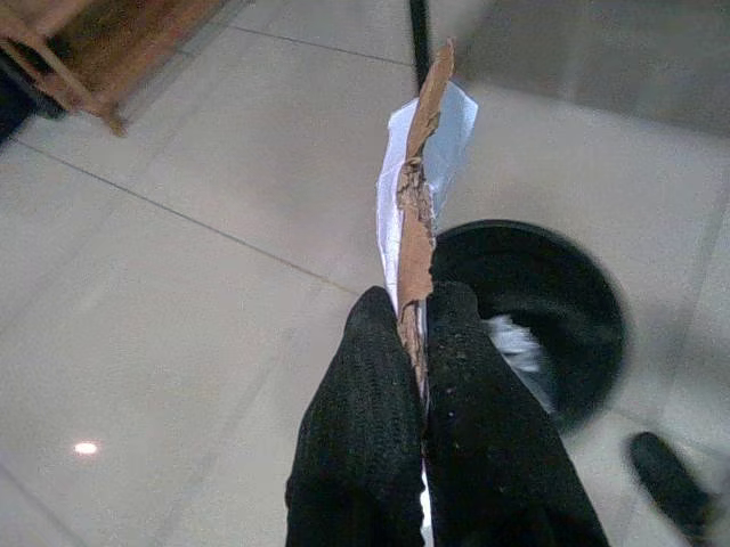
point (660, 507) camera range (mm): 591
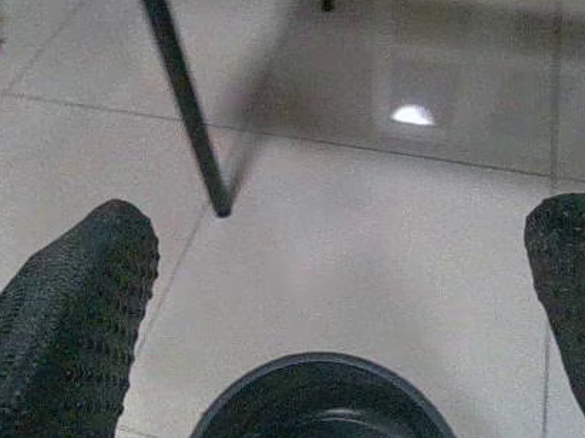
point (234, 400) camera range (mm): 546
